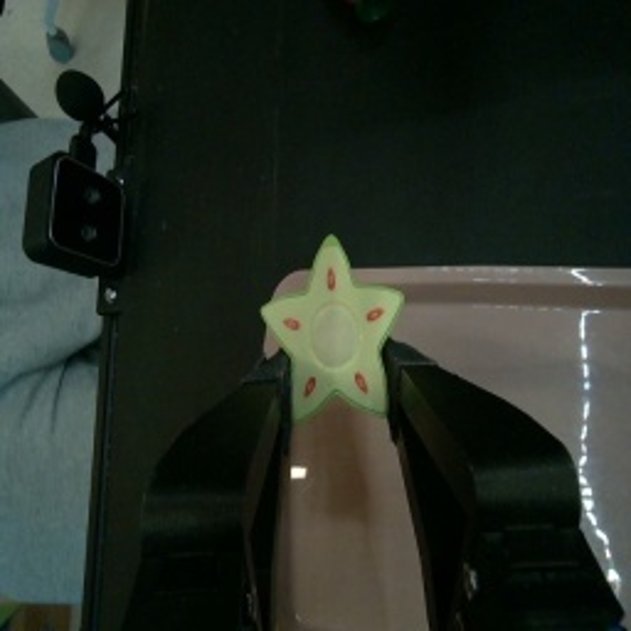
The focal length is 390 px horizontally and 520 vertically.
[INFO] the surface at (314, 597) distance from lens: 0.201m
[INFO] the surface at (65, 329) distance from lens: 0.384m
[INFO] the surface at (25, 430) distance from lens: 0.393m
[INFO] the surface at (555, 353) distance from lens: 0.179m
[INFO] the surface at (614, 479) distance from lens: 0.165m
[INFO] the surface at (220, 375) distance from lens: 0.235m
